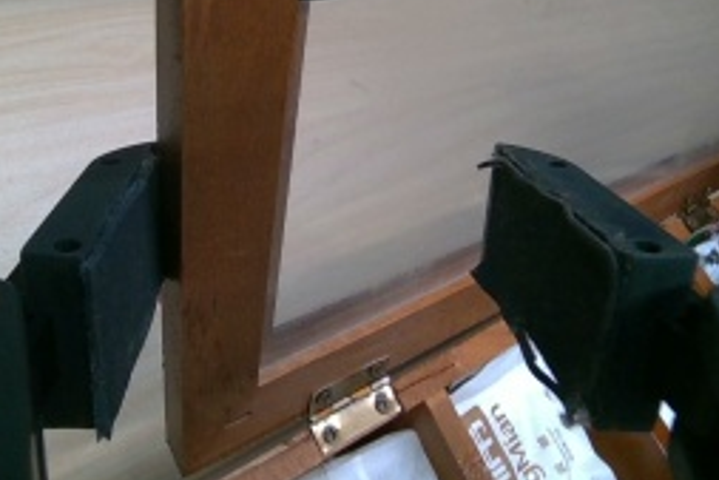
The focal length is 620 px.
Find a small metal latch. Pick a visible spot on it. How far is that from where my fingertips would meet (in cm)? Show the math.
Where the fingertips would meet: pixel (328, 200), depth: about 11.4 cm
Small metal latch: pixel (353, 407), depth: about 14.6 cm
Forward = object depth - fingertip depth = 14.6 - 11.4 = 3.2 cm
Right of the fingertips: about 0.9 cm
Down from the fingertips: about 5.2 cm
Total distance = sqrt(forward^2 + right^2 + down^2) = sqrt(3.2^2 + 0.9^2 + 5.2^2) = 6.2 cm
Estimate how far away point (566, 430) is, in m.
0.180
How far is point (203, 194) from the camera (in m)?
0.086
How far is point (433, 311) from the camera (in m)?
0.159
